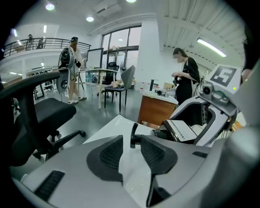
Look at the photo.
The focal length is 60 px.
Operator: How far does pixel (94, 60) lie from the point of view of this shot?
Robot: 3.2 ft
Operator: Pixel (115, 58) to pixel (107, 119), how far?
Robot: 14.5 ft
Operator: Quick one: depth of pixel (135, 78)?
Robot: 11.1 ft
